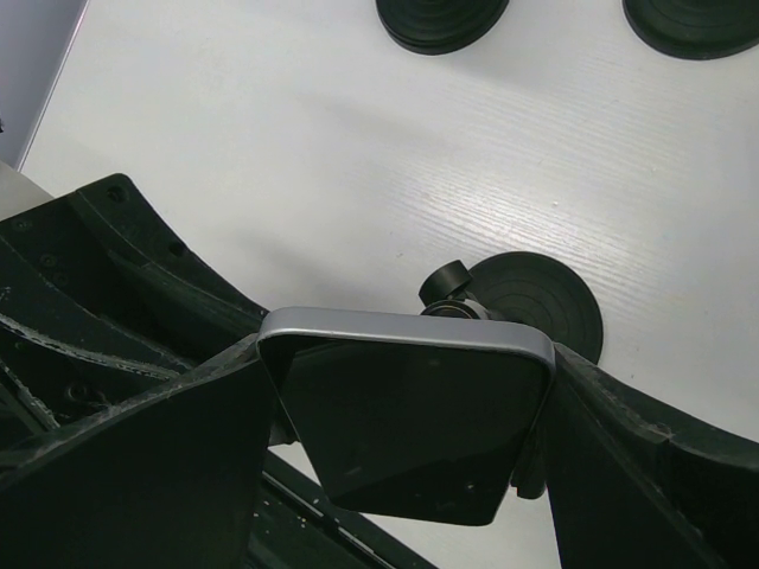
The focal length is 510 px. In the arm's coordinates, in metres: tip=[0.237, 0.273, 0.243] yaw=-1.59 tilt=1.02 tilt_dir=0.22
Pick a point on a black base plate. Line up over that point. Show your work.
Black base plate: at (525, 285)
Going straight down, the gripper lands at: (403, 344)
Error right in the picture: about 0.002 m
Error up in the picture: about 0.039 m
Picture right, in the arm's axes = (cos(yaw), sin(yaw)) = (cos(-1.59), sin(-1.59)) = (-0.019, -1.000)
Picture up, in the arm's axes = (-sin(yaw), cos(yaw)) = (1.000, -0.019)
Move = error right * picture right + error up * picture up = 0.002 * (-0.019, -1.000) + 0.039 * (1.000, -0.019) = (0.039, -0.003) m
Goal = tip + move = (0.237, 0.273) + (0.039, -0.003) = (0.276, 0.270) m
Length of the move = sqrt(0.039^2 + (-0.003)^2) = 0.039 m
Already lined up (within 0.02 m)? 0.039 >= 0.02, so no
